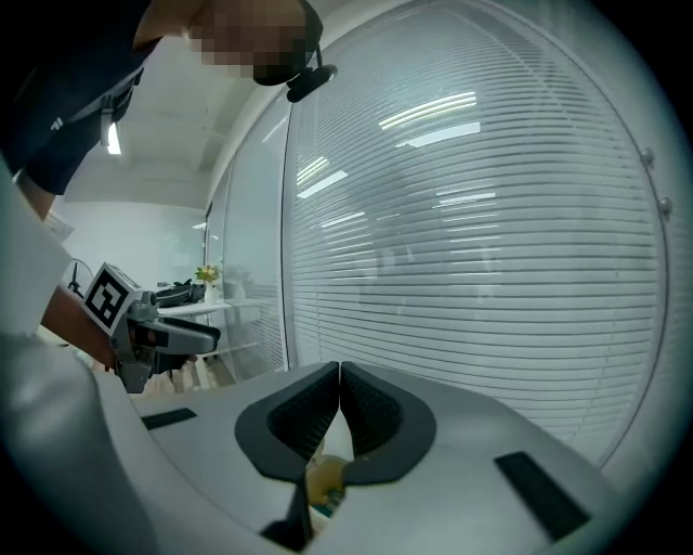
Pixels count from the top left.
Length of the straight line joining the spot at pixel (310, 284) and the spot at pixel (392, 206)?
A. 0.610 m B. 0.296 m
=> B
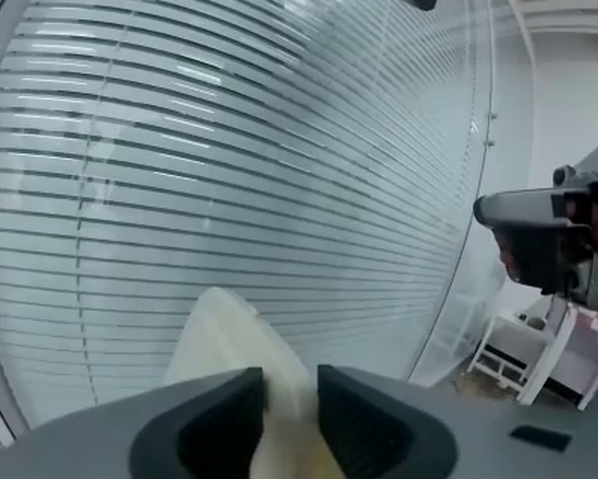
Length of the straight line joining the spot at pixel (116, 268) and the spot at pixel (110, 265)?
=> 0.006 m.
